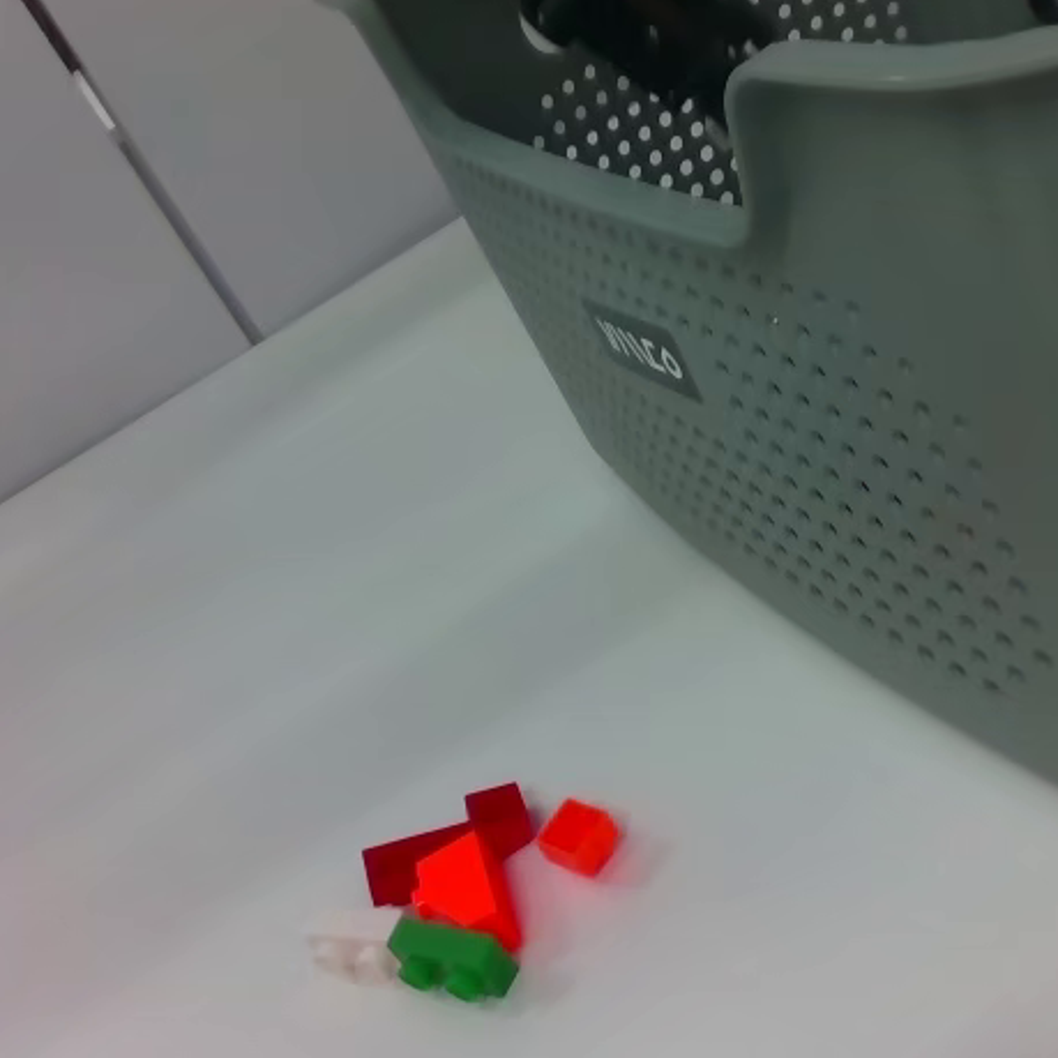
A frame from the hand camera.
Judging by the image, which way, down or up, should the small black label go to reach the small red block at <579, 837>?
down
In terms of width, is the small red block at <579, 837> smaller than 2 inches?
yes
